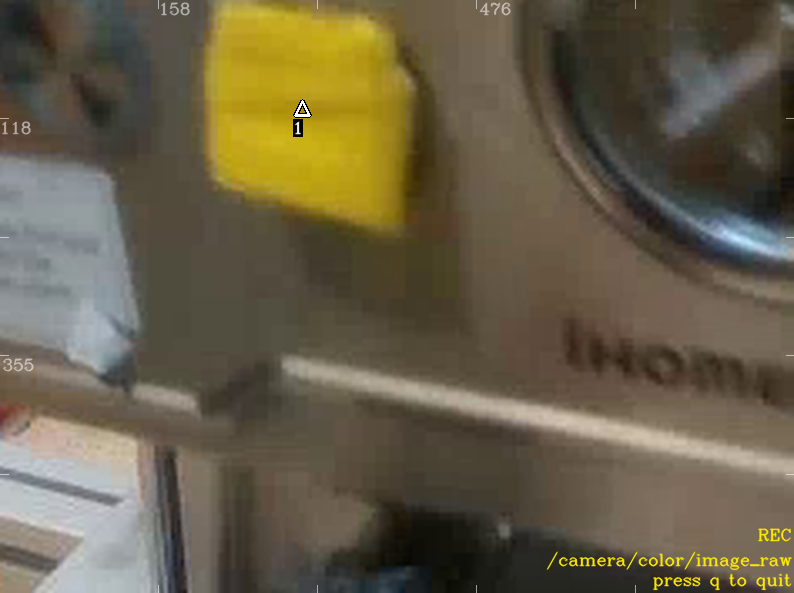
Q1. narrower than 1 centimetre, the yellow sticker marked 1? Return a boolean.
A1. False

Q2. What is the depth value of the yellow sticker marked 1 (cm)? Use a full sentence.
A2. Looking through the camera, the yellow sticker marked 1 is about 19.1 centimetres away.

